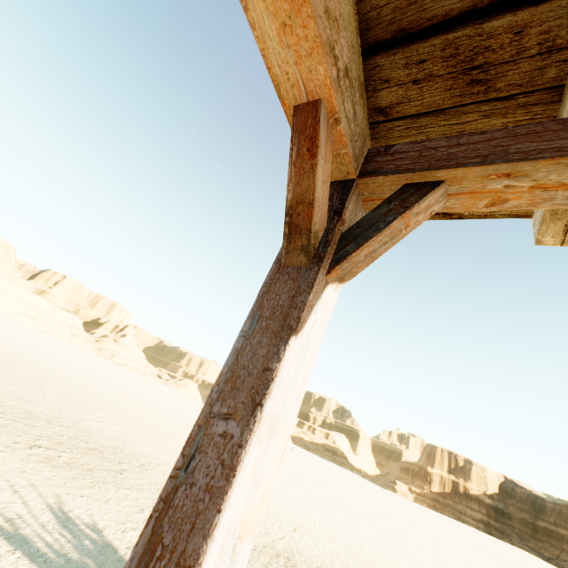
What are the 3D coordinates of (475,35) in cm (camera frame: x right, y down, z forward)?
(60, -77, 88)

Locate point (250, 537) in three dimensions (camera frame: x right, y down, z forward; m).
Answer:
(-0.08, 0.57, 0.64)

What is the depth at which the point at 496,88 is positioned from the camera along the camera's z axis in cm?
94

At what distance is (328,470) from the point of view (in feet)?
151

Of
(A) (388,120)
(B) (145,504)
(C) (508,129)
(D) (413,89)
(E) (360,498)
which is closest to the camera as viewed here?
(C) (508,129)

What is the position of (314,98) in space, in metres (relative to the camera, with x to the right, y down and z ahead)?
(0.09, -0.54, 0.83)

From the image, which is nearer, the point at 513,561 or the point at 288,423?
the point at 288,423

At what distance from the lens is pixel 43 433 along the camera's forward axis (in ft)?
23.1

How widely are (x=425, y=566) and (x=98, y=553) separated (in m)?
13.4

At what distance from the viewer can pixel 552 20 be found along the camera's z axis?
796 millimetres

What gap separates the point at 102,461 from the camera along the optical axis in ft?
22.9

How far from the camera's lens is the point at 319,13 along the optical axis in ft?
2.27

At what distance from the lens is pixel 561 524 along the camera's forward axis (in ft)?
205

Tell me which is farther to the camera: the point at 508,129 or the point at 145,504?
the point at 145,504

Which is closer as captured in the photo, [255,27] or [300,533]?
[255,27]

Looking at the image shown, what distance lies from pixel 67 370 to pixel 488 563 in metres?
35.0

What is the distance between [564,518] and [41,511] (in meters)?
101

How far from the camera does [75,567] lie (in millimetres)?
3363

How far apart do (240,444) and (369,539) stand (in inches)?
604

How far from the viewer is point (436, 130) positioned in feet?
3.58

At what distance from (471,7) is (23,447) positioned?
8725mm

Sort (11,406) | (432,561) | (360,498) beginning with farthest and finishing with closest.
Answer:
(360,498), (432,561), (11,406)

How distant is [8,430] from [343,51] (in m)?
9.15
